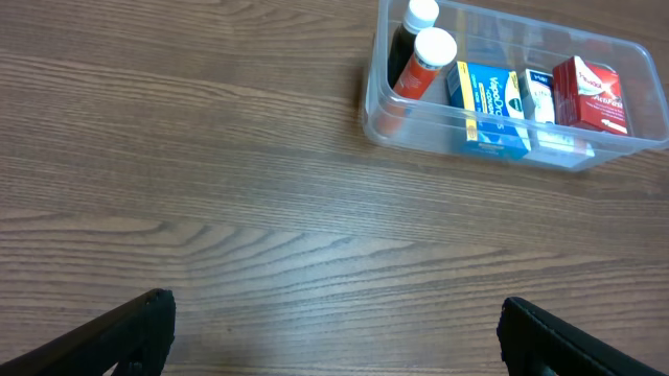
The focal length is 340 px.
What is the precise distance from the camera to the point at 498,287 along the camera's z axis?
36.2cm

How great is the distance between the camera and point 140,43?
37.4 centimetres

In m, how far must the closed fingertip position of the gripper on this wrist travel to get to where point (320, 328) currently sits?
0.24

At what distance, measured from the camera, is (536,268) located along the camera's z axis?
1.242 feet

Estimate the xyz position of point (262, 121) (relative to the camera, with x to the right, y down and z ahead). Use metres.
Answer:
(-0.080, -0.074, 0.372)

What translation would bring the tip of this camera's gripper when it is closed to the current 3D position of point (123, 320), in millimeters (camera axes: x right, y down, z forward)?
(-46, -5, -21)

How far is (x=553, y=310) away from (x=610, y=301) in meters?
0.08

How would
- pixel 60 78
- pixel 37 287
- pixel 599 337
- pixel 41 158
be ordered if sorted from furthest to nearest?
1. pixel 599 337
2. pixel 60 78
3. pixel 41 158
4. pixel 37 287

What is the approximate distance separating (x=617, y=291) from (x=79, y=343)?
503mm

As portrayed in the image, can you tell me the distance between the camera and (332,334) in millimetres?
316

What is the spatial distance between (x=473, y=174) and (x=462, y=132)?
87 mm

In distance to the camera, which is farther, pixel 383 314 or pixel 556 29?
pixel 556 29

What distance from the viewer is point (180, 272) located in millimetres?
308

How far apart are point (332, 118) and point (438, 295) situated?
8.76 inches

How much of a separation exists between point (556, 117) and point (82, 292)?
51.3cm

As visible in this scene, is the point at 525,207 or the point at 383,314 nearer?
the point at 383,314

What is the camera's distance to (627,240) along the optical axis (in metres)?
0.41

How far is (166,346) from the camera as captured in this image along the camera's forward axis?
93 mm

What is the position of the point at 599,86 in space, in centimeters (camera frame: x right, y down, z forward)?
(30.2, -11.8, 38.4)

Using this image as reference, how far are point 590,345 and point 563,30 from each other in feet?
1.36

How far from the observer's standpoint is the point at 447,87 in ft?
1.43

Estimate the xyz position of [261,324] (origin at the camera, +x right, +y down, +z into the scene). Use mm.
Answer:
(-67, 123, 307)

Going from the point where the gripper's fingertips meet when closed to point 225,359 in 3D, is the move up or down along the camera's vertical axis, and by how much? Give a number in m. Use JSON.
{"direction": "down", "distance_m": 0.115}

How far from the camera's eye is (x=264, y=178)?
351 millimetres

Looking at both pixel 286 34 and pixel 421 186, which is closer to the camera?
pixel 421 186

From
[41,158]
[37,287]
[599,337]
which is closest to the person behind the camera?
[37,287]

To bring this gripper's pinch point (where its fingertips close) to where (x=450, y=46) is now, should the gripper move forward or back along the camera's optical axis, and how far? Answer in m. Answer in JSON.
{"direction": "forward", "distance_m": 0.173}
